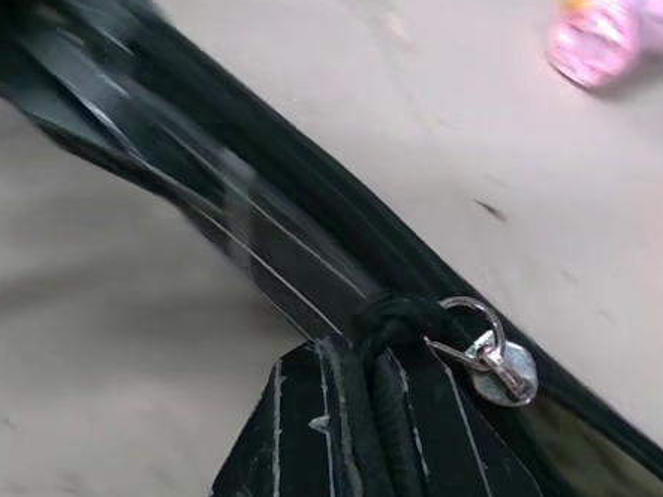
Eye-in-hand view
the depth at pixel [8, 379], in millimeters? 167 mm
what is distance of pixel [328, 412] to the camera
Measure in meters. 0.070 m
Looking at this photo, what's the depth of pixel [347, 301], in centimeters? 9.6 cm
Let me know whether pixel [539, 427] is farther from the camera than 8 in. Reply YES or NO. NO
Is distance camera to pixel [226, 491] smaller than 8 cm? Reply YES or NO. YES
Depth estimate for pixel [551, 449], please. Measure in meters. 0.088 m
